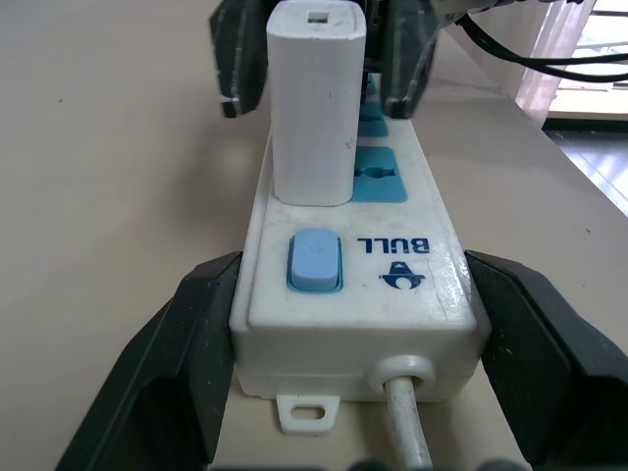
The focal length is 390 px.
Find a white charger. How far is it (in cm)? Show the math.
Location: (317, 108)
Edges: (270, 103), (359, 103)
Apparent span = 359 − 270 = 89 px
Physical span ≈ 2.2 cm
Distance from the camera = focal length × physical span ÷ apparent span = 390 × 2.2 ÷ 89 = 9.6 cm
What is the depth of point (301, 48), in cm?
8.4
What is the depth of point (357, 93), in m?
0.091
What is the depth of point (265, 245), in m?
0.097
